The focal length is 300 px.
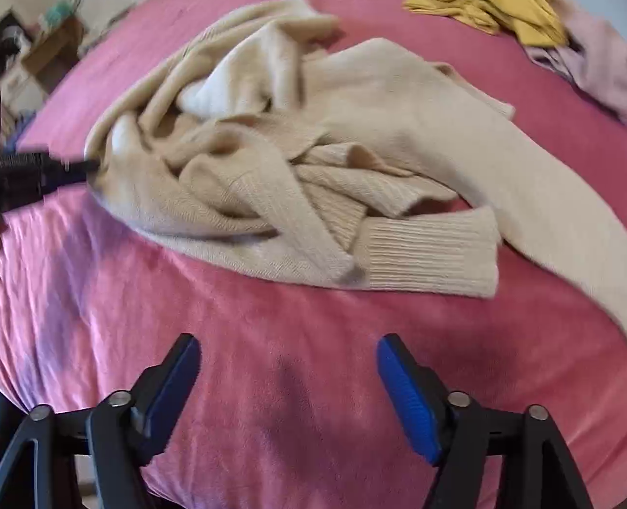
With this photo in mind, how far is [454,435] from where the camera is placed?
0.193 ft

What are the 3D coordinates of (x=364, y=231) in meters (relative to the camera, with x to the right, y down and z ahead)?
(0.031, -0.014, 0.182)

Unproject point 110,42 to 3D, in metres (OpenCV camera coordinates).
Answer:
(-0.673, -0.742, 0.663)

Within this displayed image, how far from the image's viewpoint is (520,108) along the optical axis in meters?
0.20

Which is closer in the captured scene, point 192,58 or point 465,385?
point 465,385

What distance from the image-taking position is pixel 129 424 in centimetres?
5.9

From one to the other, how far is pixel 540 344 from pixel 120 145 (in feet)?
1.14

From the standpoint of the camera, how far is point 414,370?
8.9 cm

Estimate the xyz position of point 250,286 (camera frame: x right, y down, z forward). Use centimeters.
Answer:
(-4.0, 2.0, 18.7)

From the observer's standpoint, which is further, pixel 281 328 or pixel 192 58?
pixel 192 58

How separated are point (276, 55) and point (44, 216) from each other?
35.9cm

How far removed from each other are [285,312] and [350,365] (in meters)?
0.05

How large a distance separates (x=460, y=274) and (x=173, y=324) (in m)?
0.19

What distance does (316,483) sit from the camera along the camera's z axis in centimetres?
13.2

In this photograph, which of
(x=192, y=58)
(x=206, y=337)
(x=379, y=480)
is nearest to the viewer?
(x=379, y=480)

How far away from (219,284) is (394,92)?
20.0 centimetres

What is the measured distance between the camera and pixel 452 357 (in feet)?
0.48

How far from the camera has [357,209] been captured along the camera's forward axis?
18.6 cm

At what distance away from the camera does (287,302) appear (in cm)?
17.8

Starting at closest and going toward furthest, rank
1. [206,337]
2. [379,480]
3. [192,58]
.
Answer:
[379,480]
[206,337]
[192,58]

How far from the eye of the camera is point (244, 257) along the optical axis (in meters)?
0.19

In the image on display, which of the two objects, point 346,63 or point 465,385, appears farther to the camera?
point 346,63

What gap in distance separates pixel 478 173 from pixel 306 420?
0.19m
